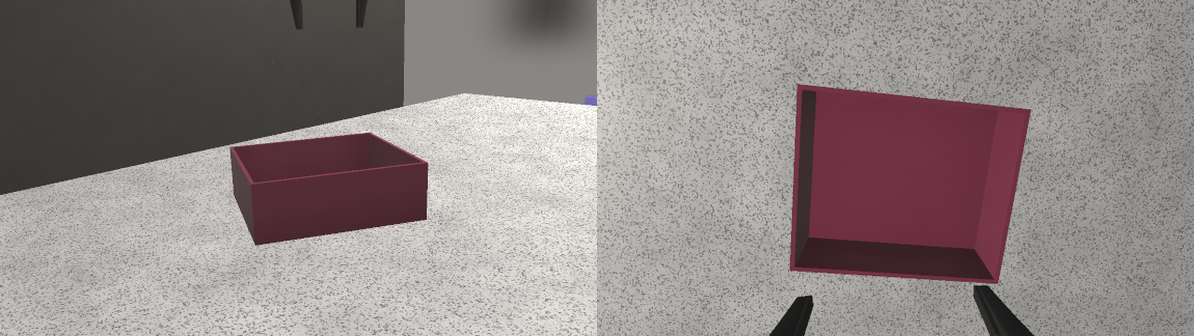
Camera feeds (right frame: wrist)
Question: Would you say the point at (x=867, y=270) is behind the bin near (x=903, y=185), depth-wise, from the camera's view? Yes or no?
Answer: no

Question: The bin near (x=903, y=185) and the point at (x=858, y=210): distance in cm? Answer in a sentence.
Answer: The distance from the bin near (x=903, y=185) to the point at (x=858, y=210) is 4.8 centimeters.

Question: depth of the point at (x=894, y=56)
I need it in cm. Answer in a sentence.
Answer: Seen from the camera, the point at (x=894, y=56) lies at a depth of 27.6 centimeters.

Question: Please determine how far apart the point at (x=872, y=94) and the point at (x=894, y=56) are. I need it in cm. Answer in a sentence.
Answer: The actual distance between the point at (x=872, y=94) and the point at (x=894, y=56) is close to 6.9 centimeters.

